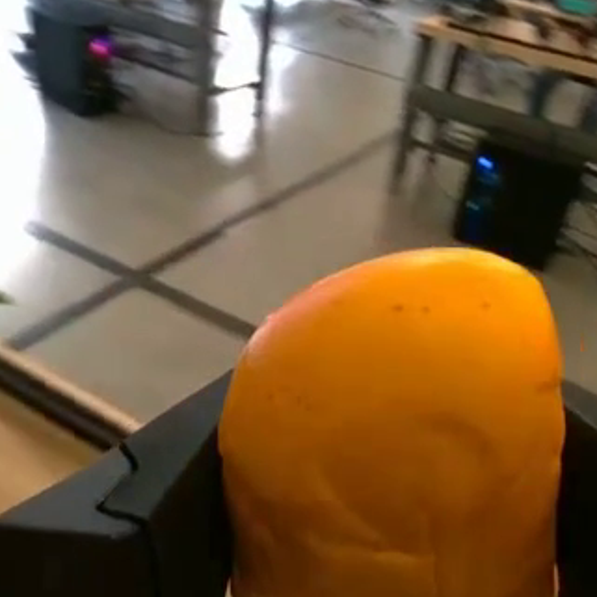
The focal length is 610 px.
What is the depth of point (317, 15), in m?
5.195
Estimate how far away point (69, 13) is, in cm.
309.5
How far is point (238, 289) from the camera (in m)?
2.239
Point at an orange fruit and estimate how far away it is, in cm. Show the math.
Pixel: (393, 423)
Edge pixels: (220, 441), (562, 441)
Size in pixels = 562 - 220 = 342 px
Real size ≈ 4.5 cm
Depth = focal length * real size / size in pixels = 610 * 4.5 / 342 = 8.0 cm
